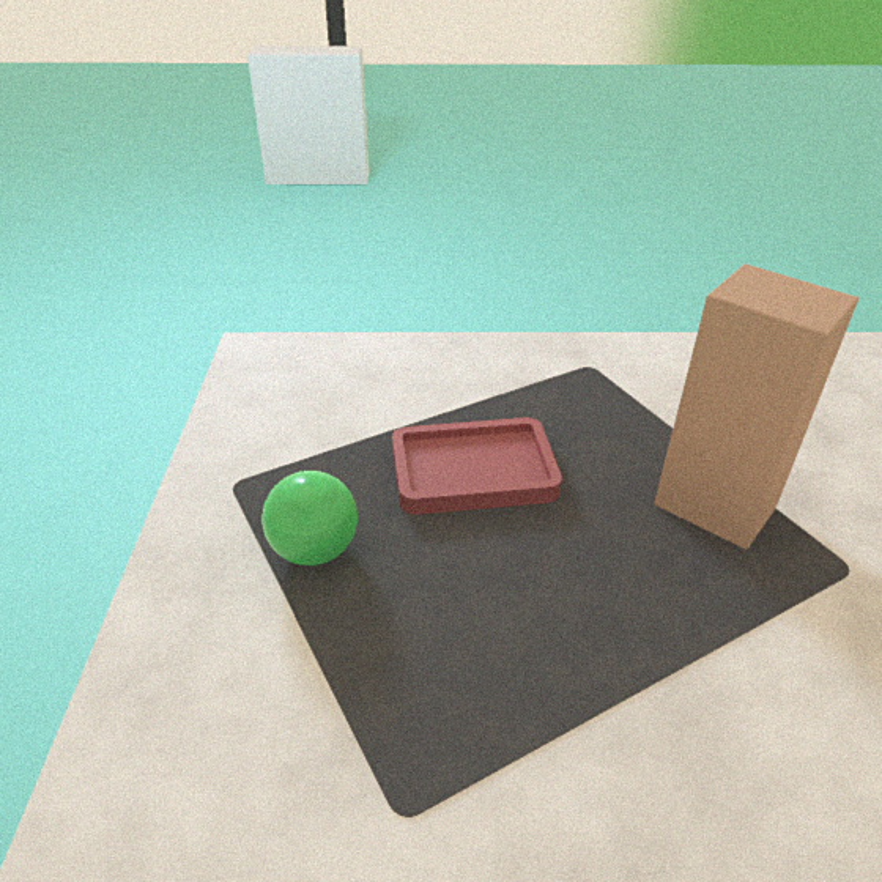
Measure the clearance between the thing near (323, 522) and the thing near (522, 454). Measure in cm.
4.5

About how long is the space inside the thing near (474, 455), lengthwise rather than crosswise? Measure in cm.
11.2

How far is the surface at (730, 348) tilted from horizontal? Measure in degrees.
90

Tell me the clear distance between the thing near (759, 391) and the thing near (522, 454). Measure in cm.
7.4

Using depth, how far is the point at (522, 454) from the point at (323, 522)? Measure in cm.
19.8

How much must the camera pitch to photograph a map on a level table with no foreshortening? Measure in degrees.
51

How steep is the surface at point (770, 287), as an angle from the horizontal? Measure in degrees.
0

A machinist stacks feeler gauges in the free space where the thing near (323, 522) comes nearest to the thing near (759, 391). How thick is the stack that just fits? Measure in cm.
23.3

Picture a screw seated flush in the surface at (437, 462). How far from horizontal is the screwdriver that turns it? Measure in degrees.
90

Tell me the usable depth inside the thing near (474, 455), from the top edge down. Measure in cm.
0.9

